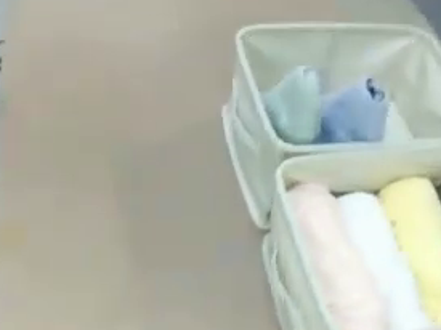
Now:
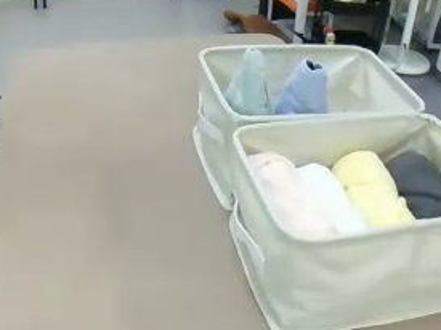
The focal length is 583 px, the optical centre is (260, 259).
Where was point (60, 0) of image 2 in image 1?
out of view
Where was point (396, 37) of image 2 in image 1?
out of view
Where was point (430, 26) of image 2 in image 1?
out of view
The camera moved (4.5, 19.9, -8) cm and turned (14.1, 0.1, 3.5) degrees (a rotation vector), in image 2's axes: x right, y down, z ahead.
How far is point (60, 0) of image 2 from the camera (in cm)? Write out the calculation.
Match in image 1: out of view, so can't triangulate
Depth ≈ 377.3 cm
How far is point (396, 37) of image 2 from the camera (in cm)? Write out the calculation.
Match in image 1: out of view, so can't triangulate
Depth ≈ 341.2 cm
